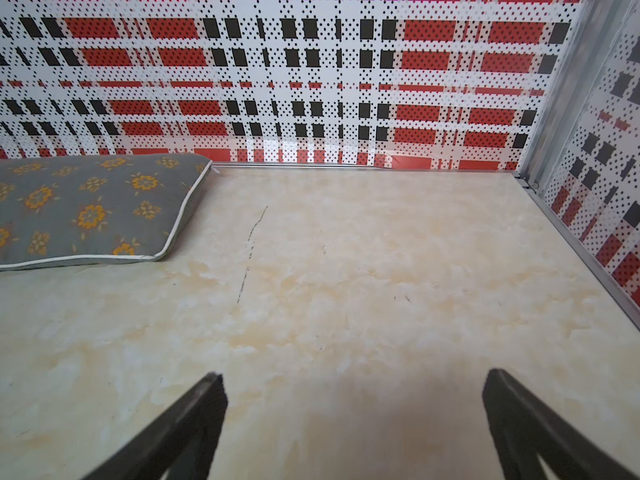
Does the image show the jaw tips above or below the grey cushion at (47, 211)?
Below.

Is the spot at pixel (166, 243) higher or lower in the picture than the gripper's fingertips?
Higher.

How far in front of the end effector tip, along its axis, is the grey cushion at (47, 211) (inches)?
7.3 inches.

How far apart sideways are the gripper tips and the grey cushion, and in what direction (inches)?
11.9 inches to the left.

